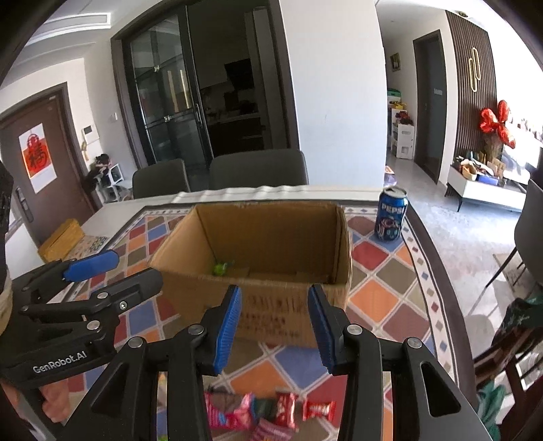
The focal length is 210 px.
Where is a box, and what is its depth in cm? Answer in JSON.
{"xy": [271, 244], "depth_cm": 33.6}
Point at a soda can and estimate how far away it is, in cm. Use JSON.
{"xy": [389, 215], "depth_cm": 36.6}
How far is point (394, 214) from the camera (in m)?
0.360
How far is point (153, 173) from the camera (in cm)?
87.0
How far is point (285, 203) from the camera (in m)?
0.292
